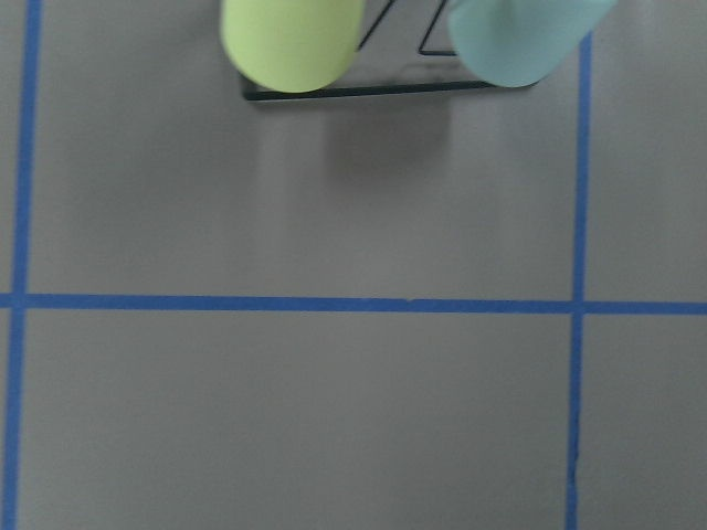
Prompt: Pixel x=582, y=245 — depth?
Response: 39.5 centimetres

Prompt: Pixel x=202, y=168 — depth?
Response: 35.9 centimetres

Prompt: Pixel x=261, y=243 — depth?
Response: 36.4 centimetres

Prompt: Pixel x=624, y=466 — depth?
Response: 39.9 centimetres

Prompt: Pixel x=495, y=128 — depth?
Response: 38.6 centimetres

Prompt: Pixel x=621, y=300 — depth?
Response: 39.9 centimetres

